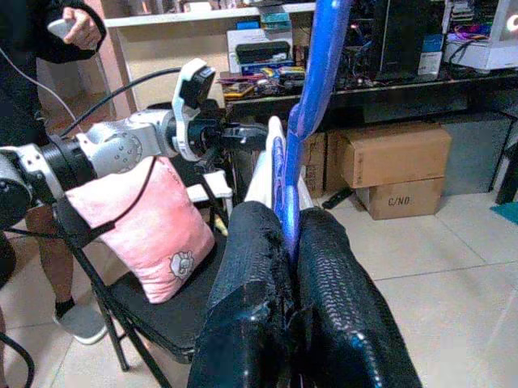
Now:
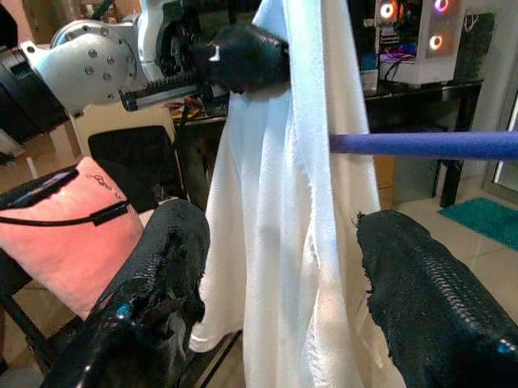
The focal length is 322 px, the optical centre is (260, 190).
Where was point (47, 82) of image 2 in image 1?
moved
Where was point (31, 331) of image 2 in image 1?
[95, 279]
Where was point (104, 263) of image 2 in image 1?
[156, 229]
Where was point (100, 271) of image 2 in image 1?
[152, 236]
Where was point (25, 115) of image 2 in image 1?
moved
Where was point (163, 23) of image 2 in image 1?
moved
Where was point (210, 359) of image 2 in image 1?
hidden
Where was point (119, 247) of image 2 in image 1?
[169, 216]
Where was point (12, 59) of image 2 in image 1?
moved
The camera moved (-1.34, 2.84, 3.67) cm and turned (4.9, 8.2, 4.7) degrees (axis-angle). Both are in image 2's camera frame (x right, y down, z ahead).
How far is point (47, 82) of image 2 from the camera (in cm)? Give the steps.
In image 1: it moved, so can't triangulate
Estimated depth ~ 23.7 cm
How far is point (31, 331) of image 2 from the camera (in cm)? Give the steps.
In image 1: (95, 279)
Lens distortion: small
With the camera's turn undone = (95, 279) rotated by (-4.9, -8.2, -4.7) degrees = (36, 336)
Disparity in x = 36 - 31 = 5 px, too small to triangulate
Estimated depth ~ 68.2 cm
